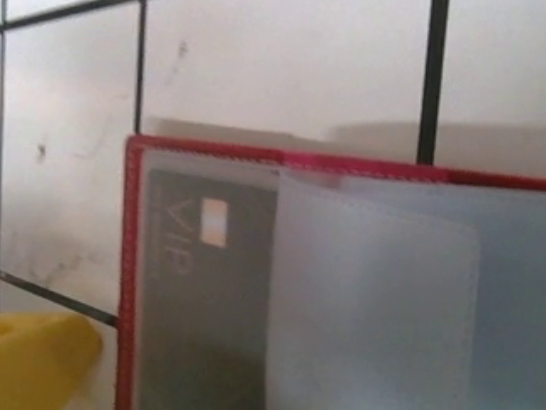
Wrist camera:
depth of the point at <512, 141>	0.118m
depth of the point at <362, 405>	0.129m
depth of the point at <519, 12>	0.118m
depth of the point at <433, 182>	0.126m
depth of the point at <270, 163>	0.155m
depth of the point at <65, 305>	0.233m
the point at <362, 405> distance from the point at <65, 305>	0.138m
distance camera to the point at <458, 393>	0.114m
